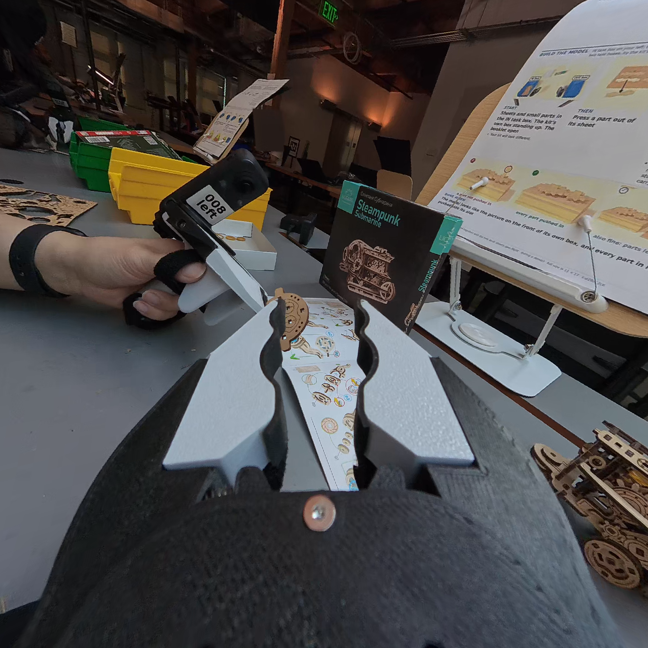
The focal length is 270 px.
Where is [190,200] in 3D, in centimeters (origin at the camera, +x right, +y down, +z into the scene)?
(-13.4, -12.3, 27.2)

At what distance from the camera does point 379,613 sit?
39 millimetres

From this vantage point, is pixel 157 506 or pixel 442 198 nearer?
pixel 157 506

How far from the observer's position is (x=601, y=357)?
0.942 meters

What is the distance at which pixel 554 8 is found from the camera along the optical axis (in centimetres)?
317.7

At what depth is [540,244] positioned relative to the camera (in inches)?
12.26

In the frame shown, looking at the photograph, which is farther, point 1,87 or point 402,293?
point 1,87

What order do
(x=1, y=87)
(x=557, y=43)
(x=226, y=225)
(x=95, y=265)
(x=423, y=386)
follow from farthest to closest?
(x=1, y=87)
(x=226, y=225)
(x=557, y=43)
(x=95, y=265)
(x=423, y=386)

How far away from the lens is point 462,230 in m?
0.370

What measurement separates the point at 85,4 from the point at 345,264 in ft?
23.542

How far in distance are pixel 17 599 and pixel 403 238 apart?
0.387 metres

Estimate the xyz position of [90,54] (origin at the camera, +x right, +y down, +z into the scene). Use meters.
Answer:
(-2.444, -2.827, 2.852)

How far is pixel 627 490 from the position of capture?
0.173 metres

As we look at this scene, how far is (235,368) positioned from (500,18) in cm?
582.5

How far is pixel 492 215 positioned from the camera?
353 mm

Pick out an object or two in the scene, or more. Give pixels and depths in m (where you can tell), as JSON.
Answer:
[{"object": "page stand", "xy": [491, 354], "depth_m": 0.413}, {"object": "small white box", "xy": [252, 249]}, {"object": "punched wooden sheet", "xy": [38, 207], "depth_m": 0.460}, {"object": "green bin", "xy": [91, 158], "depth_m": 0.628}]

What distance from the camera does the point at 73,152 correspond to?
723mm

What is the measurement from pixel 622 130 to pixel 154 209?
0.677 meters
